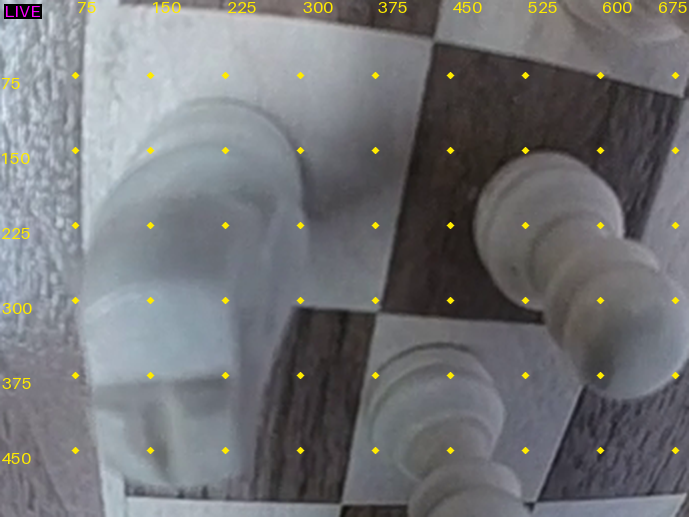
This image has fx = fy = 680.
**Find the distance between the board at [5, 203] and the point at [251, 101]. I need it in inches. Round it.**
1 inch.

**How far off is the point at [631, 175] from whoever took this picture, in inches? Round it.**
3 inches.

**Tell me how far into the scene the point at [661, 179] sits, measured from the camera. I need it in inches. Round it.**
3 inches.

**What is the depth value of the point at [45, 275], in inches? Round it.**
3 inches.

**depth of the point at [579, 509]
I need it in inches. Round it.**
4 inches.

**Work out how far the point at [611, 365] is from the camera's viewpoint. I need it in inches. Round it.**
2 inches.

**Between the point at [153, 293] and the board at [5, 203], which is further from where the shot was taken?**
The board at [5, 203].

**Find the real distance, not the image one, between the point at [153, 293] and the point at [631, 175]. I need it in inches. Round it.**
2 inches.

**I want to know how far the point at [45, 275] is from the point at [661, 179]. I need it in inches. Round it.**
3 inches.

